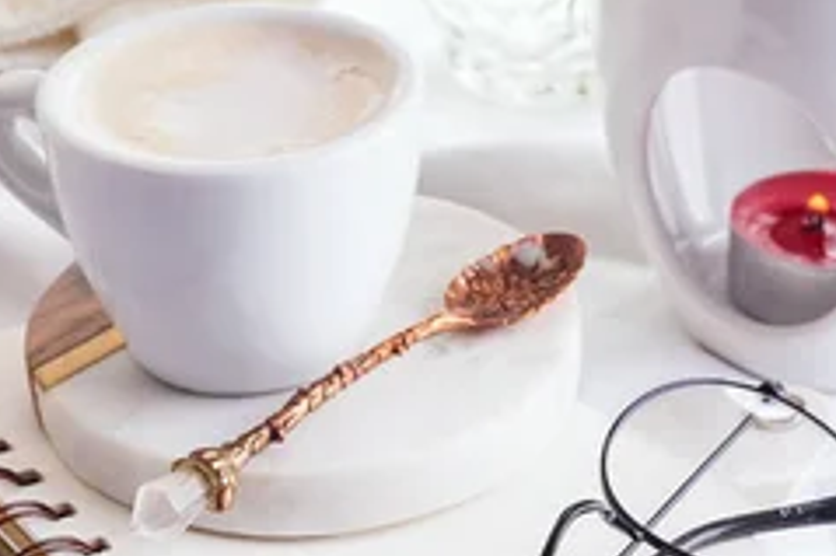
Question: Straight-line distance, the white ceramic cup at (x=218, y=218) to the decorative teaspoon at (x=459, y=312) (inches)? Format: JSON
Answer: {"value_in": 2.7}

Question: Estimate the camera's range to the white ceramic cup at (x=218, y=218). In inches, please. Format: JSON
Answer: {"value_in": 33.9}

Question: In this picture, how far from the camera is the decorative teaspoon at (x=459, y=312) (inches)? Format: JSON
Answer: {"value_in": 35.5}

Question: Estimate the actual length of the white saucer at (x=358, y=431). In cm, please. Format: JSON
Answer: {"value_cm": 10.3}

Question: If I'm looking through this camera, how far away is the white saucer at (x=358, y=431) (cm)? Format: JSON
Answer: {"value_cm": 86.6}

